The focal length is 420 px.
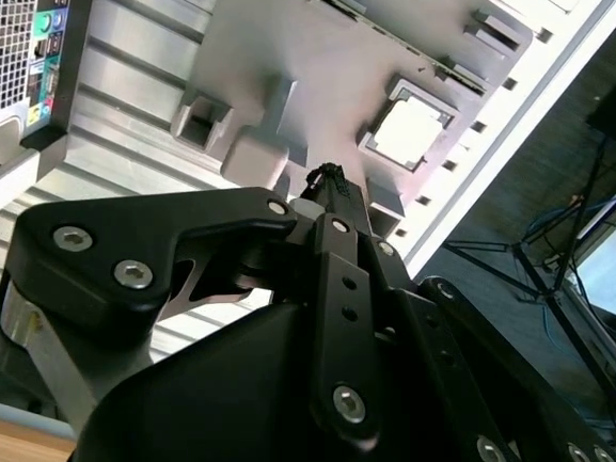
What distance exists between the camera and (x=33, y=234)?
0.073 m

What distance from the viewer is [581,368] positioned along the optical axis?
1724 millimetres

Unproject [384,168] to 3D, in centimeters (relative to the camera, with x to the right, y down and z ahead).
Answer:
(6.7, -5.5, 36.9)

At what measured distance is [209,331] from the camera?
489mm

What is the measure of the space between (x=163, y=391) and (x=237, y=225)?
48mm

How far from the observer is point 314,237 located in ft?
0.386

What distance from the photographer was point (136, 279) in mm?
75

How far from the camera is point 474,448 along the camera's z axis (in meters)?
0.068

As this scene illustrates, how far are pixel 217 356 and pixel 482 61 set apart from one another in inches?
12.79

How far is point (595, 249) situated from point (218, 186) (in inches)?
50.14

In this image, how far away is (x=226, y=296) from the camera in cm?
11.4

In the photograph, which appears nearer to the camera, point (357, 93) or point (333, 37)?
point (333, 37)

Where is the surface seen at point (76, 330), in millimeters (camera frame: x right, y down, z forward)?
(-41, 18, 74)

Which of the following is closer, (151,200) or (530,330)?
(151,200)

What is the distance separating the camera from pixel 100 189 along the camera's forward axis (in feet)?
1.294

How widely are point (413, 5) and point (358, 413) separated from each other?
12.17 inches

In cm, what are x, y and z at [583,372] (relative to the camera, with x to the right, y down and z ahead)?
(113.2, 58.4, 173.6)

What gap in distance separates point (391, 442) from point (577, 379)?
2105 mm

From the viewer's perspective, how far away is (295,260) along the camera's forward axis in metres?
0.116

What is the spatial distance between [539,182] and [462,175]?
1.076 meters

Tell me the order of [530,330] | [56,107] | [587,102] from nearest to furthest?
1. [56,107]
2. [587,102]
3. [530,330]

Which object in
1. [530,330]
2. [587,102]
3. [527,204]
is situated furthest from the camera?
[530,330]

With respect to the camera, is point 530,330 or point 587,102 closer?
point 587,102
